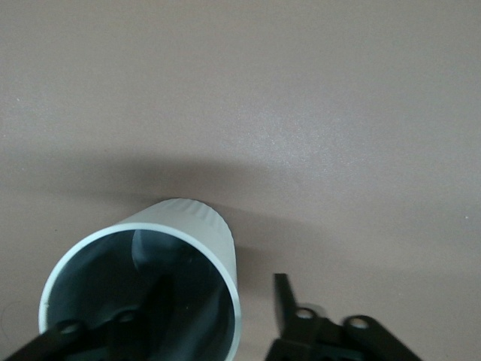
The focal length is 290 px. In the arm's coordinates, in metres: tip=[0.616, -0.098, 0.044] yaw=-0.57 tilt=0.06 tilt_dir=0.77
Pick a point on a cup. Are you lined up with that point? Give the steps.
Cup: pixel (203, 225)
Where the gripper would land: (223, 287)
Offset right in the picture ≈ -0.010 m
Offset up in the picture ≈ 0.036 m
Picture right, in the arm's axes = (cos(yaw), sin(yaw)) = (cos(-0.57), sin(-0.57)) = (0.842, -0.540)
Picture up, in the arm's axes = (-sin(yaw), cos(yaw)) = (0.540, 0.842)
Move = offset right × picture right + offset up × picture up = -0.010 × (0.842, -0.540) + 0.036 × (0.540, 0.842) = (0.011, 0.036) m
Goal = tip + move = (0.616, -0.098) + (0.011, 0.036) = (0.627, -0.062) m
Distance to move = √(0.011² + 0.036²) = 0.038 m
Lined up (within 0.02 m)? 0.038 ≥ 0.02, so no
